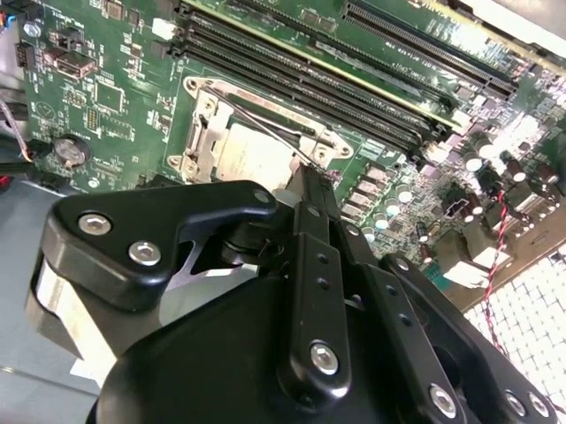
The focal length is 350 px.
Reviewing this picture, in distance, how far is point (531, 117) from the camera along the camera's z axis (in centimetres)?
17.6

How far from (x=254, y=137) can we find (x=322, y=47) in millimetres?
64

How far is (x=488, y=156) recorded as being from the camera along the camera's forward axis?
7.30 inches

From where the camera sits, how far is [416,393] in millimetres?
64

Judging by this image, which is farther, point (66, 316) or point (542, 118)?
point (542, 118)

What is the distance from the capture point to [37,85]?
0.205 meters

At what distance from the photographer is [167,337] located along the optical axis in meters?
0.062

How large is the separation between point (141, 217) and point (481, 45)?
0.543 ft

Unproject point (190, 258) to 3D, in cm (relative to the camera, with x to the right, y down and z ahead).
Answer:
(-2.5, 1.3, 9.7)

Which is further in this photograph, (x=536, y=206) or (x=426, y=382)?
(x=536, y=206)

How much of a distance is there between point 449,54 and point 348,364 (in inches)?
5.79

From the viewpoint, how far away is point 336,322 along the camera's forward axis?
0.238 ft

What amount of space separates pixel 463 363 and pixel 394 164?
0.436 feet

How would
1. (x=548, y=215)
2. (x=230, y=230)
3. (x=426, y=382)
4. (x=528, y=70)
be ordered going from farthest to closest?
(x=548, y=215) > (x=528, y=70) > (x=230, y=230) > (x=426, y=382)

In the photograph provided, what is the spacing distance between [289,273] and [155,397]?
4.3cm

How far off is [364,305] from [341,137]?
0.415ft

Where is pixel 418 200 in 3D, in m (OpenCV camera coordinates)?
(0.086, -0.006, 0.219)

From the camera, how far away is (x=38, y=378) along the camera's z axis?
0.176 meters

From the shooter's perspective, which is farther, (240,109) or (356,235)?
(240,109)

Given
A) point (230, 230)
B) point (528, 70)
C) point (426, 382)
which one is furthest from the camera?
point (528, 70)

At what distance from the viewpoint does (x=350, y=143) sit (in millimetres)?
201

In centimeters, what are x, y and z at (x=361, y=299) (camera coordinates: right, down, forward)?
(2.1, 2.4, 9.3)

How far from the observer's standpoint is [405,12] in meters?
0.155
